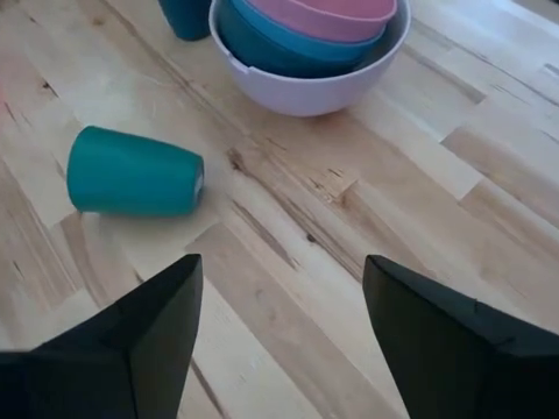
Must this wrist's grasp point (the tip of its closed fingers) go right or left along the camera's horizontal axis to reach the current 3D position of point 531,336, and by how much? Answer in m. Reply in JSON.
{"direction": "right", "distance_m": 0.039}

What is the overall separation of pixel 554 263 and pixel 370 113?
21.5cm

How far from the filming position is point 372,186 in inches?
14.57

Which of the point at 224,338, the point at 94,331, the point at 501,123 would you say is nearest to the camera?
the point at 94,331

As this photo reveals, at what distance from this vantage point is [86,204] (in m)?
0.306

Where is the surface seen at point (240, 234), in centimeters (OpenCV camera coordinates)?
(-3.6, 2.3, 34.8)

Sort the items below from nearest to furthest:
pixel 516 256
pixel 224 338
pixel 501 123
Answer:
pixel 224 338, pixel 516 256, pixel 501 123

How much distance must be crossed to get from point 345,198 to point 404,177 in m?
0.063

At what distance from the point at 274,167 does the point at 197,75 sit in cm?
15.6

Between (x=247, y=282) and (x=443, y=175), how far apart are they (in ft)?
0.703

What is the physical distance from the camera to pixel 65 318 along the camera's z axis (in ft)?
1.021

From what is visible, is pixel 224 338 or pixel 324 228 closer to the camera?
pixel 224 338

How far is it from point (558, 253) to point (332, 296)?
0.200m

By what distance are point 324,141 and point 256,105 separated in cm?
8.6

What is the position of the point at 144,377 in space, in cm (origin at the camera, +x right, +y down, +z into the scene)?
(-2.2, 2.8, 6.1)

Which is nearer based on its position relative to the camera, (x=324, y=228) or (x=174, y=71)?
(x=324, y=228)

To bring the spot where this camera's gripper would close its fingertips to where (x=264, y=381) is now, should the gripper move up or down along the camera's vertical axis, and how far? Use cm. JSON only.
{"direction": "down", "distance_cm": 11.5}

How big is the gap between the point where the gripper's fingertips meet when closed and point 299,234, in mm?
239

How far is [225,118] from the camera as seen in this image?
0.407 meters

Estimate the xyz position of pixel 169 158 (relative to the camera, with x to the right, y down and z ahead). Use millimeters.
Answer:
(-92, -42, 310)

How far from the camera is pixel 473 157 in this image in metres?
0.385

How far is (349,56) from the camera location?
1.042ft

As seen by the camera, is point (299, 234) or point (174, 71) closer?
point (299, 234)

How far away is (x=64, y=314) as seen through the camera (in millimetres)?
313

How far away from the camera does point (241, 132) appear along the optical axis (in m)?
0.399

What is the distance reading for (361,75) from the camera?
0.319m

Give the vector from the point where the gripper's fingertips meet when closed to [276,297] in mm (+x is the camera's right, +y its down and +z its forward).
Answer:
(-5, 56, 213)
